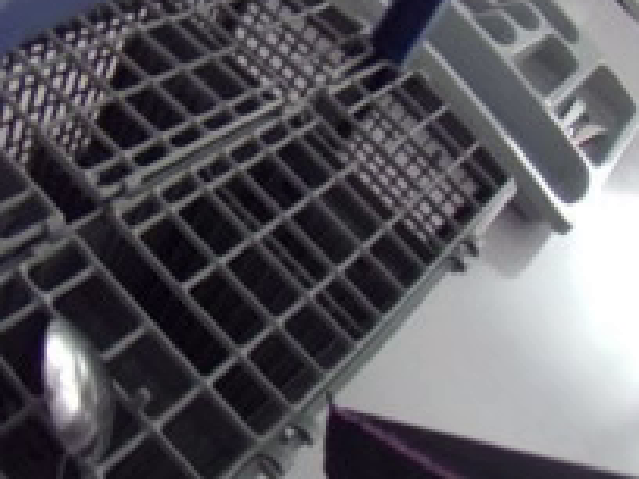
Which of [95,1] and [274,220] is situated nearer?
[95,1]

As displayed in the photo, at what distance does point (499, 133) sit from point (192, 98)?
281mm

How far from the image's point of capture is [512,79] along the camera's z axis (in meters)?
0.512

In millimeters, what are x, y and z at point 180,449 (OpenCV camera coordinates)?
(-30, 47, 151)

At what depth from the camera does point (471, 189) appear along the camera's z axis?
28.5 cm

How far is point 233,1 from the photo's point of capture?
0.255 meters

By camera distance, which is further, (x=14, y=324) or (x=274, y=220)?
(x=274, y=220)

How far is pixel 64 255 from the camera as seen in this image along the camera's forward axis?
0.161 metres

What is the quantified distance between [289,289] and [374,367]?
0.538ft

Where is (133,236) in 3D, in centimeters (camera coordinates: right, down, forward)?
(-4.6, -0.1, 17.3)

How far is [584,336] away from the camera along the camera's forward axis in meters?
0.446

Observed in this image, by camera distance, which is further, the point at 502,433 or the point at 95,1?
the point at 502,433

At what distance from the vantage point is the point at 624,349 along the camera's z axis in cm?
46.2

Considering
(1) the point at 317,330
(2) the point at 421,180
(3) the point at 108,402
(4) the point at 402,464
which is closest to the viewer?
(4) the point at 402,464

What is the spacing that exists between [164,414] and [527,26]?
0.556m

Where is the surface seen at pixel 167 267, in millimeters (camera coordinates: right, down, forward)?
(-39, 7, 180)

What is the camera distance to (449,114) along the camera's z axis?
276mm

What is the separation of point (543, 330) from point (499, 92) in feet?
0.625

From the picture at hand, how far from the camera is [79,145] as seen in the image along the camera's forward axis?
0.183 m

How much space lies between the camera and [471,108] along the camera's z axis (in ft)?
1.486

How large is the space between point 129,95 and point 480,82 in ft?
1.250

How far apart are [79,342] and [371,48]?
188mm

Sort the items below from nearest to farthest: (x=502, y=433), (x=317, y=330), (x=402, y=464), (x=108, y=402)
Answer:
1. (x=402, y=464)
2. (x=108, y=402)
3. (x=317, y=330)
4. (x=502, y=433)
